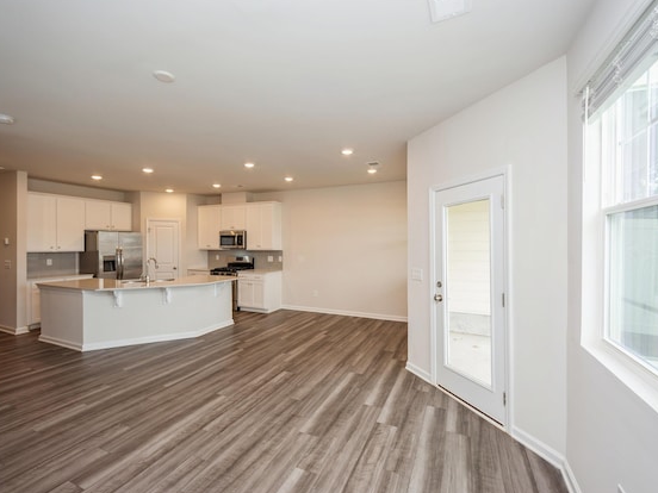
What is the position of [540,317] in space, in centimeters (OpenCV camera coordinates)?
(145, 49, 210)

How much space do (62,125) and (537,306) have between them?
4.52 meters

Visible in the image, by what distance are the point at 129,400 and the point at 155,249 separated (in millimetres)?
4677

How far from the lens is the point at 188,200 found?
734cm

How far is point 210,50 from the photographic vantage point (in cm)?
191

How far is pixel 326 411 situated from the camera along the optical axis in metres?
2.66

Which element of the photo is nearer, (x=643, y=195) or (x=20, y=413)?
(x=643, y=195)

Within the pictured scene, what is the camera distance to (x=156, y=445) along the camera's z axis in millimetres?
2194

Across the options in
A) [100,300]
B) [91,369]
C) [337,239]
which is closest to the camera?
[91,369]

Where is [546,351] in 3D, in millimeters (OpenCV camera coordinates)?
(1466, 712, 2068)

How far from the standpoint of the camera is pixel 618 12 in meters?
1.37

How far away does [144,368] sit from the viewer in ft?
11.8

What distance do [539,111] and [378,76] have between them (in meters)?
1.14

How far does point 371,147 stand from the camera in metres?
3.85

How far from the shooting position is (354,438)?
228cm

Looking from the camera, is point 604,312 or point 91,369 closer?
point 604,312

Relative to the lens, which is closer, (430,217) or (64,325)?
(430,217)

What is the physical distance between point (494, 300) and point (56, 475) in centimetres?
323

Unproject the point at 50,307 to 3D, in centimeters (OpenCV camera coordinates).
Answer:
(-410, 91, 453)

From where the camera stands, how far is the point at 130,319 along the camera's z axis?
4.47 m

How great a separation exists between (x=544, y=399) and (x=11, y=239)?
727cm

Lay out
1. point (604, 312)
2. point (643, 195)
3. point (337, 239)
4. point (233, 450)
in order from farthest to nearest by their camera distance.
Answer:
point (337, 239)
point (233, 450)
point (604, 312)
point (643, 195)

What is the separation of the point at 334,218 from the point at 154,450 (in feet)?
16.1
